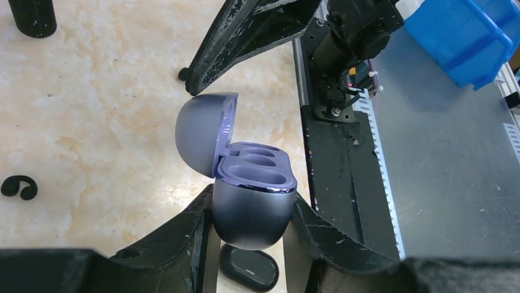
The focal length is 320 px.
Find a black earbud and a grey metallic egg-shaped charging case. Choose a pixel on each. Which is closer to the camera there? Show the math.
Black earbud: at (11, 185), depth: about 27.7 cm
Grey metallic egg-shaped charging case: at (248, 166), depth: about 10.3 cm
Compare the depths: 10.3 < 27.7
Closer: grey metallic egg-shaped charging case
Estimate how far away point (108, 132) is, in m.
0.338
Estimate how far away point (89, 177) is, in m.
0.312
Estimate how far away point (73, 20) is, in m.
0.375
